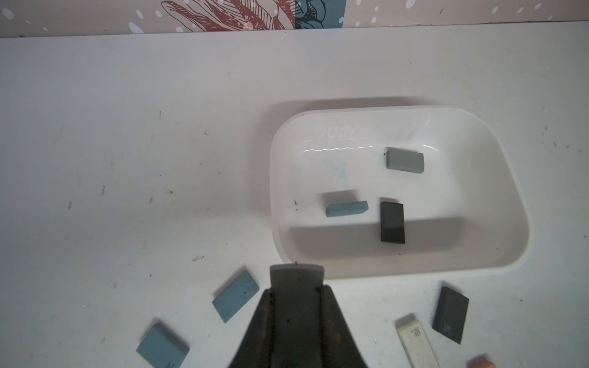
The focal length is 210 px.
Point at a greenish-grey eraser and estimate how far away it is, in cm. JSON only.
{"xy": [403, 160], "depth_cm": 26.6}
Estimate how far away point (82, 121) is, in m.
0.290
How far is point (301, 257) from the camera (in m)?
0.235
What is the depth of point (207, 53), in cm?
33.2
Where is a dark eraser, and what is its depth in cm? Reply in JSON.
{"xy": [452, 303], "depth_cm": 22.0}
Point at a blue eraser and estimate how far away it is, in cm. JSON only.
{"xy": [228, 303], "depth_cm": 21.6}
